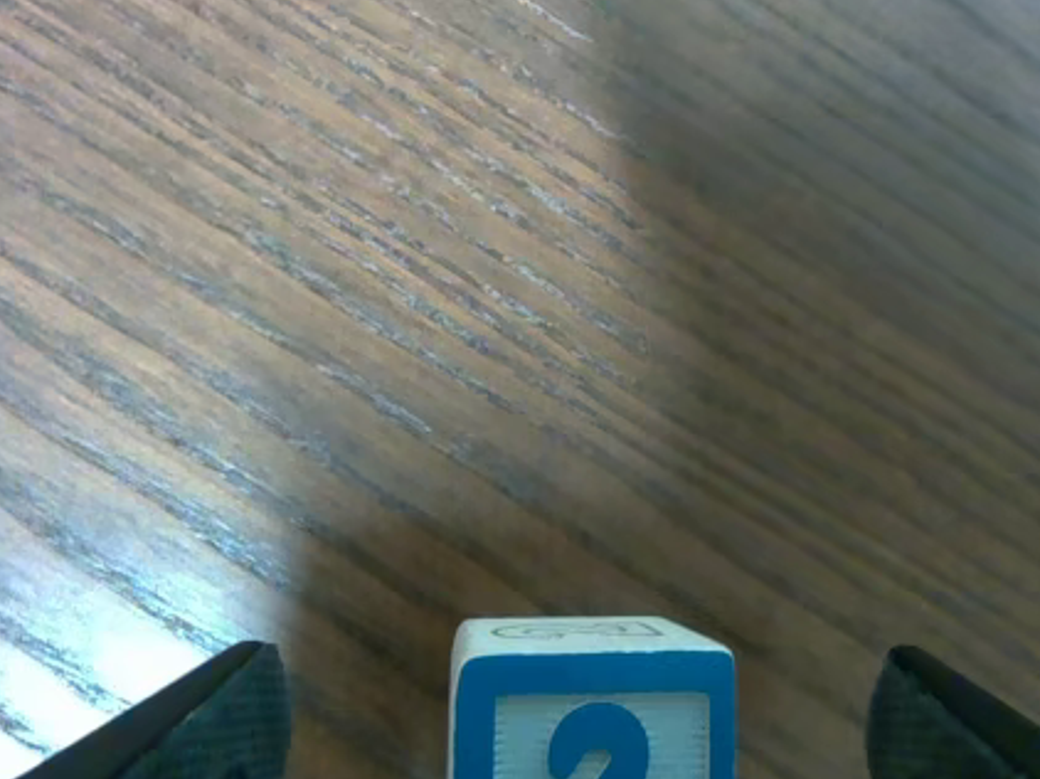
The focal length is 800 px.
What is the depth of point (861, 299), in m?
0.127
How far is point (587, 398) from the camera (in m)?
0.119
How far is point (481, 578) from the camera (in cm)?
11.3
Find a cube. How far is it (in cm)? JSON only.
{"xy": [592, 760], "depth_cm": 8.0}
